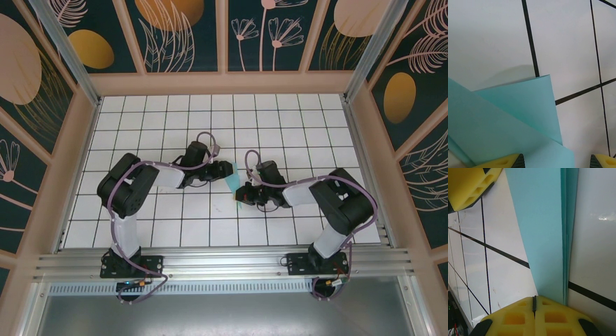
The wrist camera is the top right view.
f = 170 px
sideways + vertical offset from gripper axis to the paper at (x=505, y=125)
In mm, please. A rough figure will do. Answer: 30 left and 17 up
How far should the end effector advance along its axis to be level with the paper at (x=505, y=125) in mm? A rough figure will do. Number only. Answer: 11
